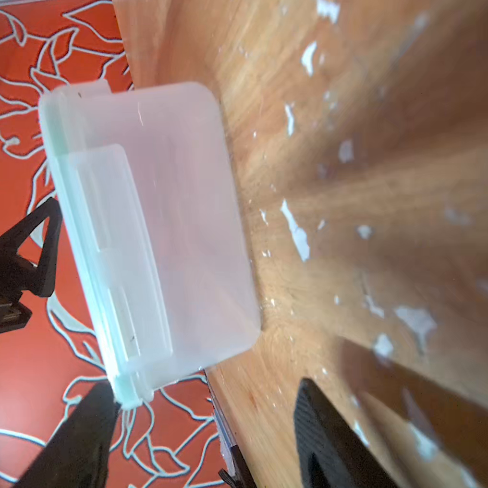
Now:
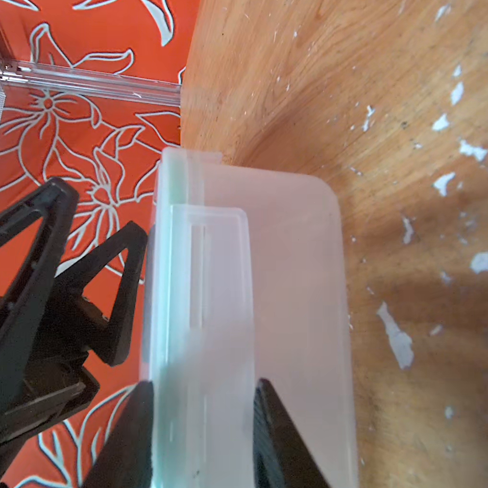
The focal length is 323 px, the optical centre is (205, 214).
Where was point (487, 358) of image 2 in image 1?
[357, 251]
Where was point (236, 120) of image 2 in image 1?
[150, 1]
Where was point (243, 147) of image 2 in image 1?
[161, 35]
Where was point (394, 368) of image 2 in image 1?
[298, 261]
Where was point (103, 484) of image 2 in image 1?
on the gripper
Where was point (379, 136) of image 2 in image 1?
[253, 2]
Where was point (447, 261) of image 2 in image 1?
[322, 151]
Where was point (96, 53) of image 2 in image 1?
out of view
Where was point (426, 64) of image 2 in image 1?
out of view
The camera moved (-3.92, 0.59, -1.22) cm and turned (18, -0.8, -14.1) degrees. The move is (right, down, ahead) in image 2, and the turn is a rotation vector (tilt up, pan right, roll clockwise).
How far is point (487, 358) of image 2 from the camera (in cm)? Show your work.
Match in image 1: (357, 251)
Lens distortion: small, but non-square pixels can throw off triangulation
Estimated depth ≈ 8.0 cm
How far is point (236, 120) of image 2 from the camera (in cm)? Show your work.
Match in image 1: (150, 1)
Lens distortion: small, but non-square pixels can throw off triangulation
Estimated depth ≈ 30.1 cm
